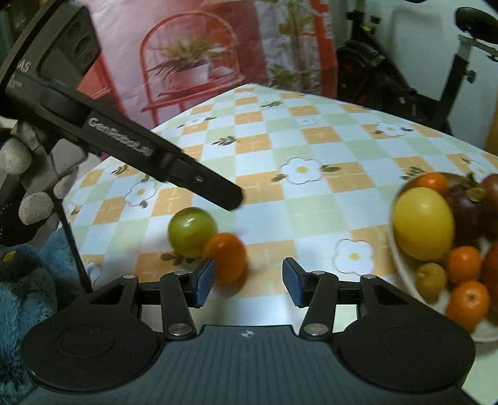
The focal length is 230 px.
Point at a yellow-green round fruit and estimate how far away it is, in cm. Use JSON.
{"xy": [422, 215], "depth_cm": 13.6}
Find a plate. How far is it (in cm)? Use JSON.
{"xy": [405, 260], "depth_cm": 15.1}
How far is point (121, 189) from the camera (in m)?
0.324
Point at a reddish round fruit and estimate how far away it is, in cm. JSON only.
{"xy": [225, 248], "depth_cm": 16.7}
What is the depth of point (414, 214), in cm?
14.1
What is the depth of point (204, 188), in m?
0.128
